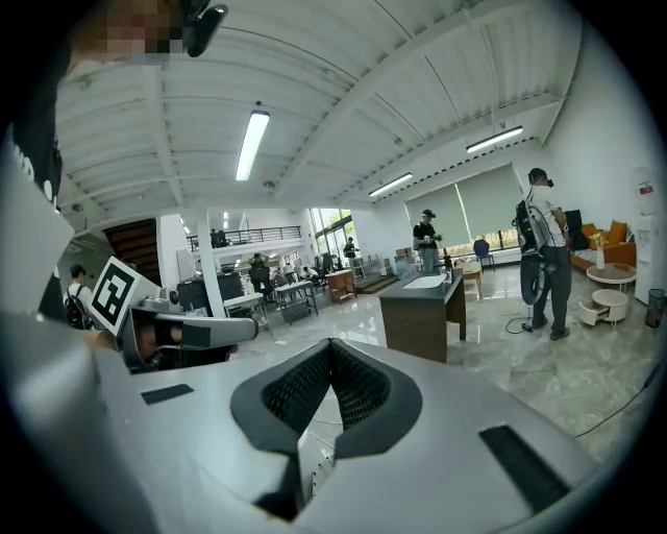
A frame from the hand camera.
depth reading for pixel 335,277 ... 3.8 m
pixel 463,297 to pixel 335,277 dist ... 2.9 m
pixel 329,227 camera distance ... 5.7 m
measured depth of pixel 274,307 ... 4.1 m
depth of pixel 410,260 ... 4.7 m
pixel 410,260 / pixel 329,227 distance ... 3.0 m
